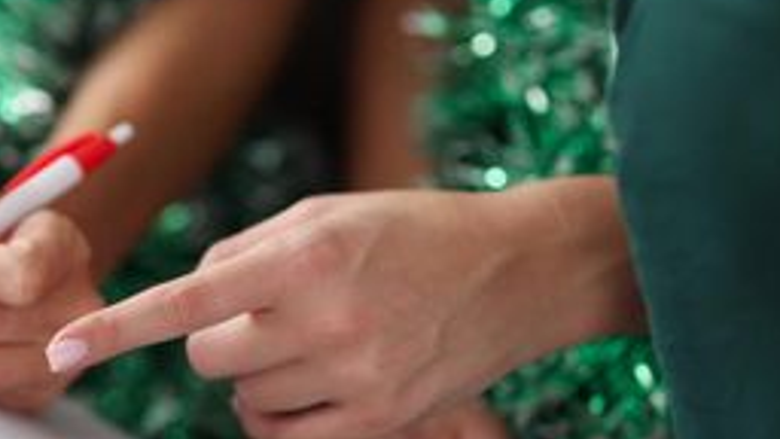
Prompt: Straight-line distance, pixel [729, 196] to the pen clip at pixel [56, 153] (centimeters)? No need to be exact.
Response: 26 cm

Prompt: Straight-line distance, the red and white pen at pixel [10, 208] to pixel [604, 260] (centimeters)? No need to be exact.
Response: 20 cm

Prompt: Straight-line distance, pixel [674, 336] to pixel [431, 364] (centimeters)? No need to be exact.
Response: 10 cm

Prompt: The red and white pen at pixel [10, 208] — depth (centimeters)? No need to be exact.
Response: 96 cm

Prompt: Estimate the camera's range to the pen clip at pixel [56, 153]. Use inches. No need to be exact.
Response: 38 in

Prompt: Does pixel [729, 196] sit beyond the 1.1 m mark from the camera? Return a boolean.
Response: false

